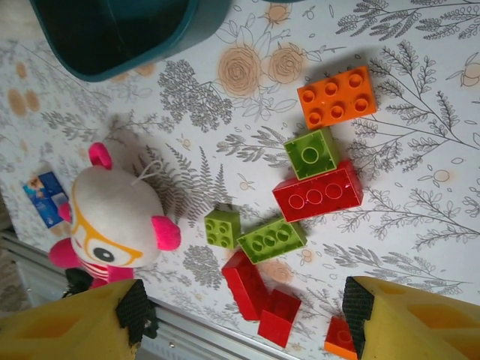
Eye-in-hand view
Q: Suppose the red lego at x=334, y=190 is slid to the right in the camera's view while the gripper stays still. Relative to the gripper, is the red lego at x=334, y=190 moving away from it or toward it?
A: Away from it
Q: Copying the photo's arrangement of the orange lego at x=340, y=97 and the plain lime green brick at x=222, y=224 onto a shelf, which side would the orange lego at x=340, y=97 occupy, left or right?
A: Right
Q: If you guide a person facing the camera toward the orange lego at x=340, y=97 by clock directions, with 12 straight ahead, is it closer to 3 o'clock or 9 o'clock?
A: 9 o'clock
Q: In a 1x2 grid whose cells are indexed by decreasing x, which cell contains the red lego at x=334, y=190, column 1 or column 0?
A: Column 0
